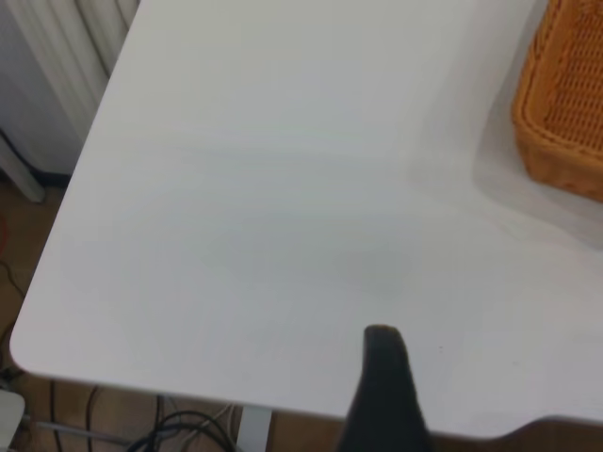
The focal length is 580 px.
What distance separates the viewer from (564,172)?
20.03 inches

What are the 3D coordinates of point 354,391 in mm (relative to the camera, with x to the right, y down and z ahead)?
(38, 129, 471)

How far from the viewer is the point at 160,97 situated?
24.39 inches

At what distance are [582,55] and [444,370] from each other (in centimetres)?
36.6

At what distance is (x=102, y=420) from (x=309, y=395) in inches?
38.42

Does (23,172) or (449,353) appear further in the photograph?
(23,172)

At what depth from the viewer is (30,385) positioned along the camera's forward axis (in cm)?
133.1

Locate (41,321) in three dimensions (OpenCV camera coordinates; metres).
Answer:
(-0.233, 0.078, 0.511)

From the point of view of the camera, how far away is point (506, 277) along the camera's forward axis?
20.05 inches

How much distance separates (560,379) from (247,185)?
324mm

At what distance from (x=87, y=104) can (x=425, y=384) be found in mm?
694

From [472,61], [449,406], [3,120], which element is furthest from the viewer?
[3,120]

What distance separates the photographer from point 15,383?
1.333m

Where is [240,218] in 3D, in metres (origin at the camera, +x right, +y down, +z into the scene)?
(-0.064, -0.013, 0.548)

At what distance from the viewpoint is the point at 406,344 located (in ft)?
1.592

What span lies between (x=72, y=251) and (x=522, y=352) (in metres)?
0.408

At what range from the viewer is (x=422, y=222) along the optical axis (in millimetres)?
538

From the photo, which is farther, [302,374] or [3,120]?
[3,120]

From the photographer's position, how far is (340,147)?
1.905 ft

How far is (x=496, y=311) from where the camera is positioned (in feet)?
1.626

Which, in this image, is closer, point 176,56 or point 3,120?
point 176,56

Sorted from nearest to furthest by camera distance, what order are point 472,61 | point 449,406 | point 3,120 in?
point 449,406 < point 472,61 < point 3,120

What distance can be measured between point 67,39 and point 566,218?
65.8cm
